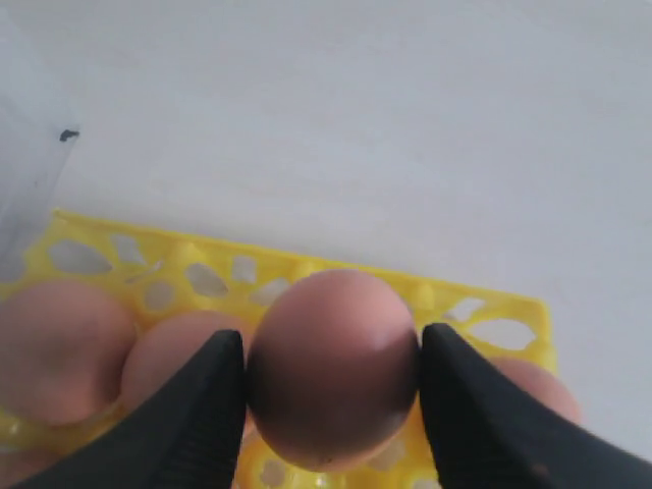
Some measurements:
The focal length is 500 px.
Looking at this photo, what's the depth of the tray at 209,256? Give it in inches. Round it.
The distance between the lens and the tray at 209,256 is 8 in.
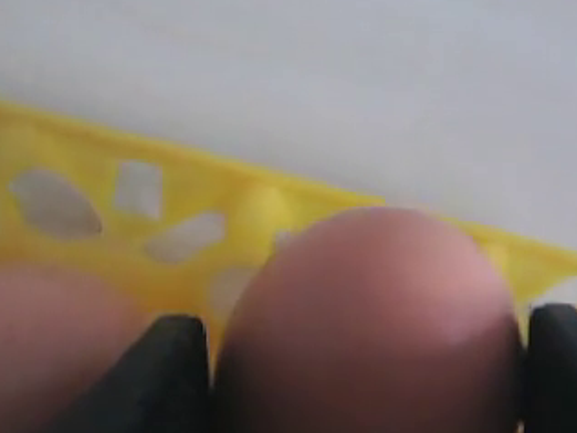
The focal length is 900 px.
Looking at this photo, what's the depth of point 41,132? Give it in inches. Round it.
The distance between the lens and point 41,132 is 7 in.
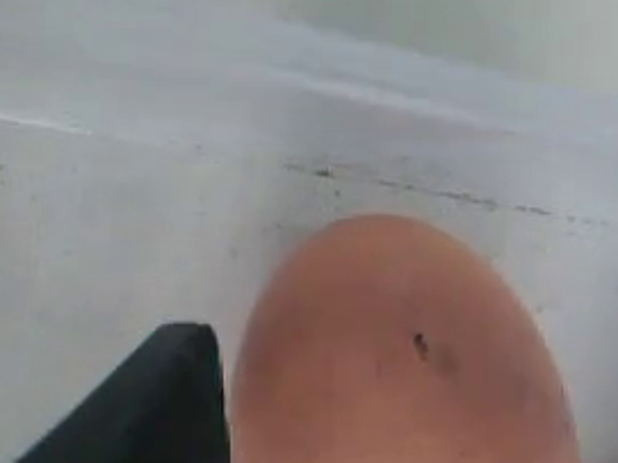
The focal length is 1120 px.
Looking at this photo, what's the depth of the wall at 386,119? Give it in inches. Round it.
The distance between the lens and the wall at 386,119 is 7 in.
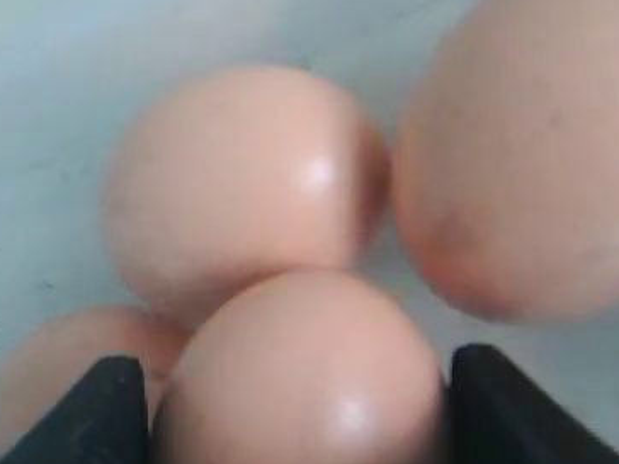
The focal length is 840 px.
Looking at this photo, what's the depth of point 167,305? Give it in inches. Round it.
The distance between the lens and point 167,305 is 5 in.
